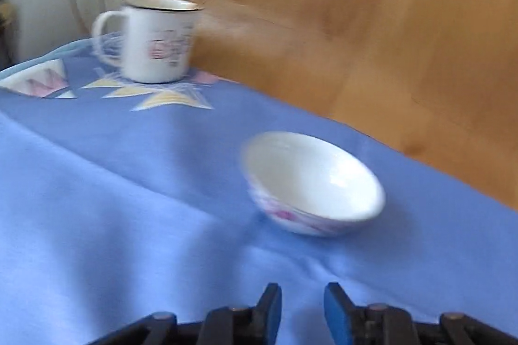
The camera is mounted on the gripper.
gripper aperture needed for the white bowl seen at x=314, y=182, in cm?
8.9

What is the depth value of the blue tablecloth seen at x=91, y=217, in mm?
177

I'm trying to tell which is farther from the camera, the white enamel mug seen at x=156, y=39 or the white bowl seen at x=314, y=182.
white enamel mug

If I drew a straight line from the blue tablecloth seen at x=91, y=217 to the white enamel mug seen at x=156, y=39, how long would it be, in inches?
8.6

